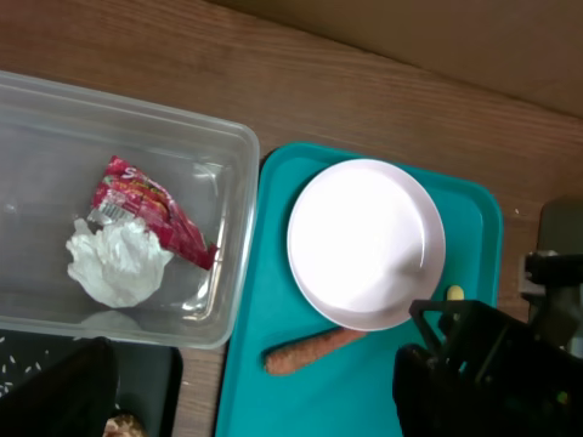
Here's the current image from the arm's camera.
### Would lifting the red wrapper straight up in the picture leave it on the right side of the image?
No.

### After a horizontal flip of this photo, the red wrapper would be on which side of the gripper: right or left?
Right.

